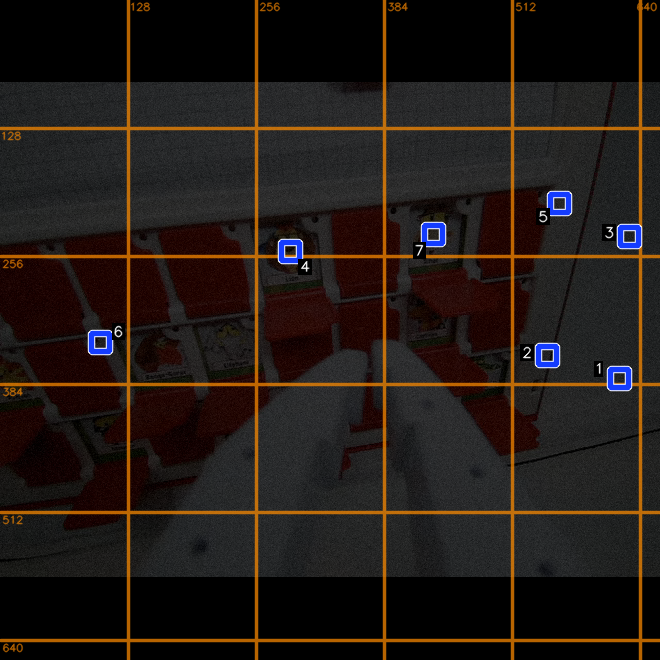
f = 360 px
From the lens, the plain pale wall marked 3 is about 18.4cm away.
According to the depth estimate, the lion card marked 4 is 14.5cm from the camera.
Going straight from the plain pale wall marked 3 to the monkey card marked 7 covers 11.4cm.
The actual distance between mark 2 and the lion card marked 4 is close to 14.3cm.
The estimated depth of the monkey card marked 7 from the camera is 15.4cm.
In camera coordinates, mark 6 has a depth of 14.4cm.
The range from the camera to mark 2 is 18.6cm.
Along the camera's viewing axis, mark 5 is 14.7cm out.
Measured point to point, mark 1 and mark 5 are 13.7cm apart.
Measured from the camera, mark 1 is 21.7cm away.
